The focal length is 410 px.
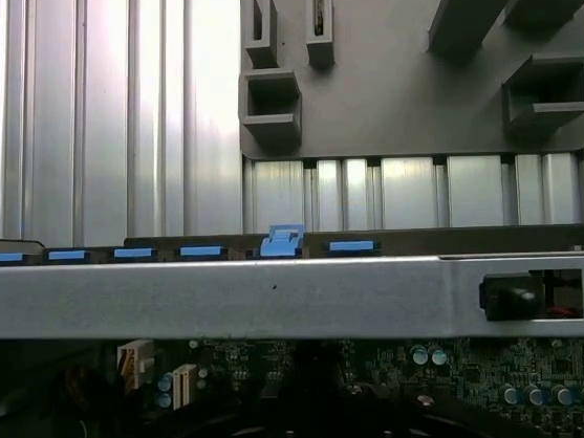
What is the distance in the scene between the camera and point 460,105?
0.827 feet

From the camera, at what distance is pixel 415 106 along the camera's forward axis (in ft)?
0.839

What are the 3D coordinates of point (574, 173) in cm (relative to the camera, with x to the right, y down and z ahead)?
(16.8, -2.7, 24.3)

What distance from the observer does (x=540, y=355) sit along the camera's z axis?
217 millimetres

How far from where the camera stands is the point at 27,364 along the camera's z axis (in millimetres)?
174

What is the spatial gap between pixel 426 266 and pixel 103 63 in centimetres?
28.6

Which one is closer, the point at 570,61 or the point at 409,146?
the point at 570,61

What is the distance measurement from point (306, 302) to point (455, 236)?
0.554ft

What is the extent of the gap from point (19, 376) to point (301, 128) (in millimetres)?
196

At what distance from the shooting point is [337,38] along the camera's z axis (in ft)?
0.875

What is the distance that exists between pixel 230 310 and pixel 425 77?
22.1 cm

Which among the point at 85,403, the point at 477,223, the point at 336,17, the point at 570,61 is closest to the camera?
the point at 85,403

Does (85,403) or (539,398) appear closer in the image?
(85,403)

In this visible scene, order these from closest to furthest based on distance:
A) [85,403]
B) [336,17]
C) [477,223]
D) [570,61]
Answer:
1. [85,403]
2. [570,61]
3. [477,223]
4. [336,17]

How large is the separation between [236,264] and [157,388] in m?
0.189

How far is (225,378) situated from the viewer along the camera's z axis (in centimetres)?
23.9

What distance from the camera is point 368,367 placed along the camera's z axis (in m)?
0.229

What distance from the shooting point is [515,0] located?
0.236m

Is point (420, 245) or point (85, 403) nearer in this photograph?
point (85, 403)

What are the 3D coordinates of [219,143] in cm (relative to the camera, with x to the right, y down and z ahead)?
(-4.8, -5.0, 27.5)

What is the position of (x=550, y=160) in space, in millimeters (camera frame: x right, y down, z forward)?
(155, -35, 246)

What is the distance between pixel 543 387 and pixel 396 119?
17.1 centimetres

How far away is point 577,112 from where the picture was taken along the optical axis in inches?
8.13
